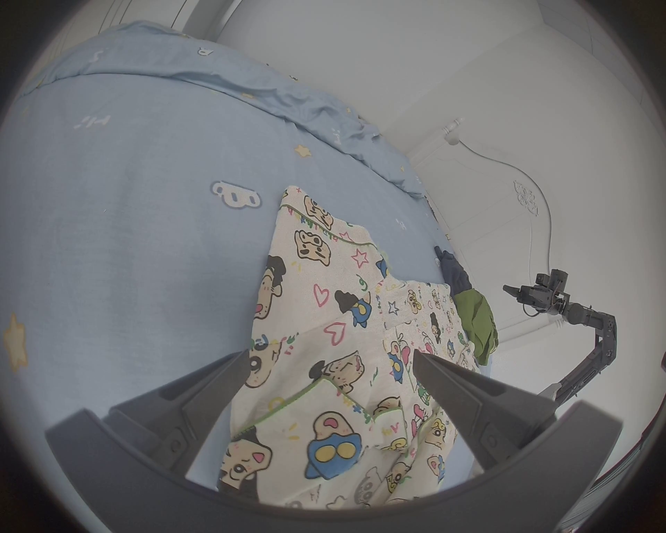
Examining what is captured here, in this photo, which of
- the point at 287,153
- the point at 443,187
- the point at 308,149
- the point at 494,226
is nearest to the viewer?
the point at 287,153

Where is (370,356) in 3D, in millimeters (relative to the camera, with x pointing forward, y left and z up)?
(168, -38, -90)

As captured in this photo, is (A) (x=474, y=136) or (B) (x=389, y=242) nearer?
(B) (x=389, y=242)

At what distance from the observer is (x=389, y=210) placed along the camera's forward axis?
17.50 inches

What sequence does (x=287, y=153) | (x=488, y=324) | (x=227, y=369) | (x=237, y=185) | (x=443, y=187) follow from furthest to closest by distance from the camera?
(x=443, y=187) → (x=488, y=324) → (x=287, y=153) → (x=237, y=185) → (x=227, y=369)

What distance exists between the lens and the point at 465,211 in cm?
92.6

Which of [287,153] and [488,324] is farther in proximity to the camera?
[488,324]

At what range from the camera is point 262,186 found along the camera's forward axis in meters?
0.191

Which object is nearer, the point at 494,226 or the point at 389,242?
the point at 389,242

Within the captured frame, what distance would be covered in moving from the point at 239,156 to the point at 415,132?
1643 millimetres

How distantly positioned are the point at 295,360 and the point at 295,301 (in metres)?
0.048

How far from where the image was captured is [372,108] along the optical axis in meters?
1.210

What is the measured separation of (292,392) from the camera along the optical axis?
4.22 inches

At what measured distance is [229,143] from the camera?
0.183 metres

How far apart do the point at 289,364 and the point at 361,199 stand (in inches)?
12.93

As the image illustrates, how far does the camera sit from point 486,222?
0.834 m

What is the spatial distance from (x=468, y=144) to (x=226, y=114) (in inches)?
54.34

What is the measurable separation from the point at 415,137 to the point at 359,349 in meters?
1.697

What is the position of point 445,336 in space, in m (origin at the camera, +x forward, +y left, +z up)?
(0.346, -0.251, -0.155)

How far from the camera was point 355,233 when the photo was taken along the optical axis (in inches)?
10.34

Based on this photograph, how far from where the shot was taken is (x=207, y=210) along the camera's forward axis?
134mm

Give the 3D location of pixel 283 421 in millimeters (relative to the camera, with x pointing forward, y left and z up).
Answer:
(90, 31, -99)

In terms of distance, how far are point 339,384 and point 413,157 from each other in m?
1.524
